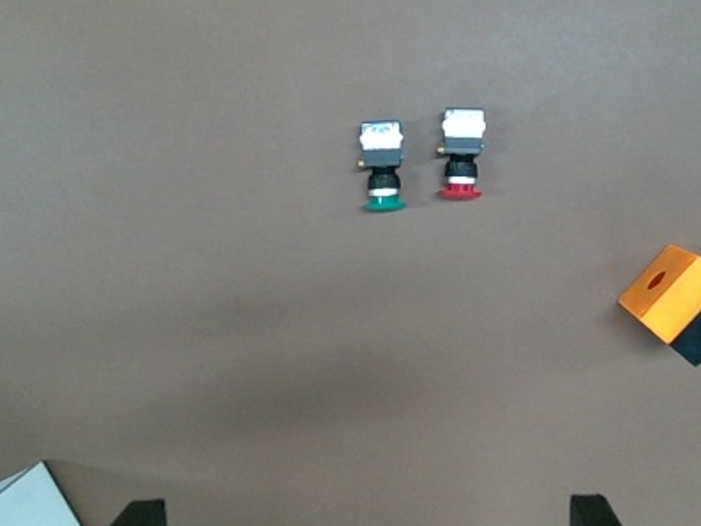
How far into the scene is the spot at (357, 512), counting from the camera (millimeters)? 693 millimetres
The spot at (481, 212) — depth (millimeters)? 624 millimetres
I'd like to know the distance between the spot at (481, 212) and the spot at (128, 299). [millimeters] 349 millimetres
